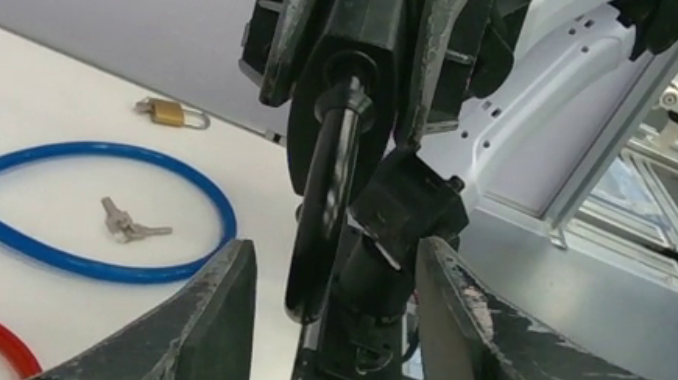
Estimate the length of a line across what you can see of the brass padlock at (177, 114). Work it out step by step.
Actual size ≈ 7.9 cm
Edges: (136, 106), (209, 121)
Size in pixels = √((209 − 136)² + (121 − 106)²) = 75 px
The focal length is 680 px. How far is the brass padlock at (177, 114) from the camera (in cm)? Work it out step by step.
Distance from the camera = focal length × actual size ÷ size in pixels = 680 × 7.9 ÷ 75 = 71.6 cm
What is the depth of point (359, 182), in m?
0.165
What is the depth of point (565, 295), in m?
0.752
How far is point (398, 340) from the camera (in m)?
0.563
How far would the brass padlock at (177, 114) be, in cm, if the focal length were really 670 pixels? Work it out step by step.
Distance from the camera = focal length × actual size ÷ size in pixels = 670 × 7.9 ÷ 75 = 70.6 cm
